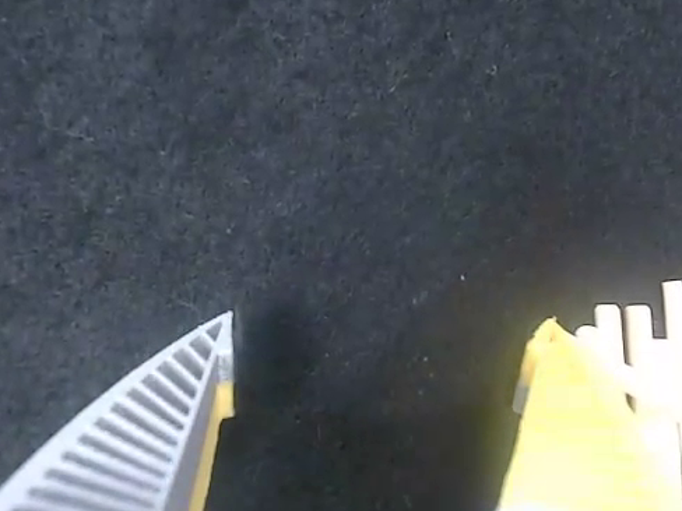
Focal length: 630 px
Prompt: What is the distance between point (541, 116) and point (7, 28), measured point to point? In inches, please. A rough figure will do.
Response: 5 inches

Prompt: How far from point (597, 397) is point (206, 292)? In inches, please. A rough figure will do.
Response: 3 inches

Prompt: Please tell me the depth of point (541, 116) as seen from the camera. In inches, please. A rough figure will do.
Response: 6 inches

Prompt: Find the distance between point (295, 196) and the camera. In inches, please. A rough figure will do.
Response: 6 inches

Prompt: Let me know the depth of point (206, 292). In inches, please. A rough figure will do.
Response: 6 inches

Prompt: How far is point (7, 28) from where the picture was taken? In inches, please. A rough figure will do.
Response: 5 inches

